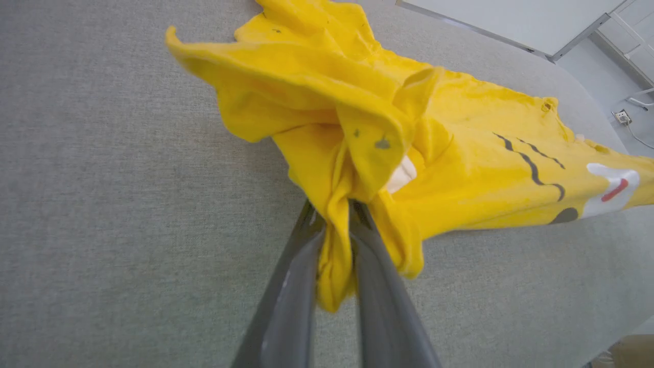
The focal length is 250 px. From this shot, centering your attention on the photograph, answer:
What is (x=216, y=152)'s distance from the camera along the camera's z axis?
0.166m

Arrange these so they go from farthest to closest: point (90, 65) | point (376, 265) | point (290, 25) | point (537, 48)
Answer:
point (537, 48)
point (290, 25)
point (90, 65)
point (376, 265)

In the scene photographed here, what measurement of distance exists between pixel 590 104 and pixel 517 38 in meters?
1.047

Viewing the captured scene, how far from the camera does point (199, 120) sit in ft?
0.561

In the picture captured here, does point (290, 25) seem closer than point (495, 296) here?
No

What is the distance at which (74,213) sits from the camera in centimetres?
13.0

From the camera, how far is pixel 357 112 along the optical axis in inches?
2.92

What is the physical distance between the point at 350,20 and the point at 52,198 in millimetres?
291

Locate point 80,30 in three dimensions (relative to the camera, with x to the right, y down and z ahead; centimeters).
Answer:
(-18.0, -10.6, 17.1)

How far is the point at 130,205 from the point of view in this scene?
0.140 m

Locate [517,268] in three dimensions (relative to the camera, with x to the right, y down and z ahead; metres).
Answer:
(0.174, 0.085, 0.220)

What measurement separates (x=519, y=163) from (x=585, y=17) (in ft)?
5.656

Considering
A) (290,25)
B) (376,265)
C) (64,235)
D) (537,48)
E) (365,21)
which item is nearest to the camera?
(376,265)

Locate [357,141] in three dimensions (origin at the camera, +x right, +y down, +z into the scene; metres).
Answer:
(0.010, -0.010, 0.077)

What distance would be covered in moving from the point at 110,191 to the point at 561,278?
38.8 centimetres

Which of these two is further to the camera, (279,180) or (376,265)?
(279,180)

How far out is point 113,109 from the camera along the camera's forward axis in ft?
0.514

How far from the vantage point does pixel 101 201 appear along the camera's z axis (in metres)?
0.136

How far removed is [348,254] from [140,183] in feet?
0.453

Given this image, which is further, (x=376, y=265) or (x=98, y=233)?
(x=98, y=233)

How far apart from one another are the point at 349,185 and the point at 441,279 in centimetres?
15.1

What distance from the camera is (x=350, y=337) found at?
0.501ft

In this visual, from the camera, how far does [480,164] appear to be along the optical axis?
0.456ft
